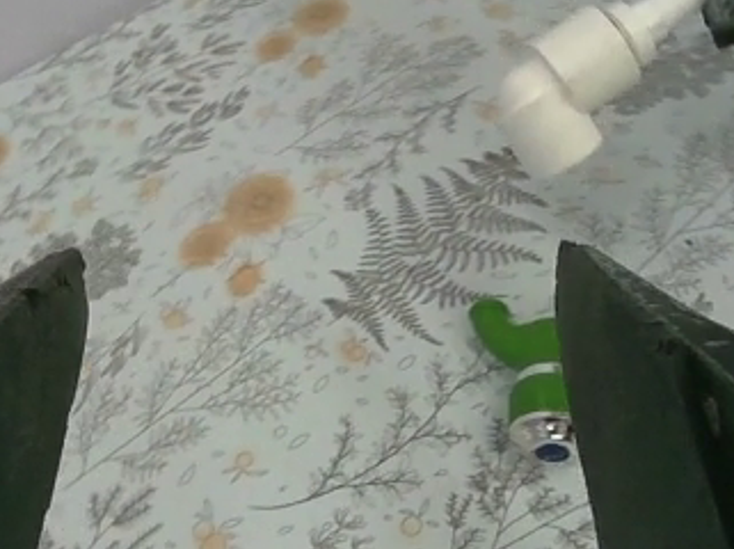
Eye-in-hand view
Project the fingertip-to-white faucet near 595,53 vector onto the approach axis: how long is it? -> about 6.6 inches
Compared with the jaws, is the white faucet near 595,53 on the left or the right? -> right
What about the green faucet near 524,374, within 8 inches of the jaw tips? -> no
